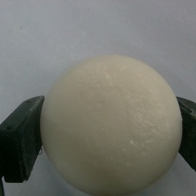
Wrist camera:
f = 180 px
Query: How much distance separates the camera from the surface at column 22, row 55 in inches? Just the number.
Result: 4.3
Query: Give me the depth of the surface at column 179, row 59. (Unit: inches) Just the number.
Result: 4.3
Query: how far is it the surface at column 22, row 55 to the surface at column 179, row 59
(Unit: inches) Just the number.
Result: 3.8
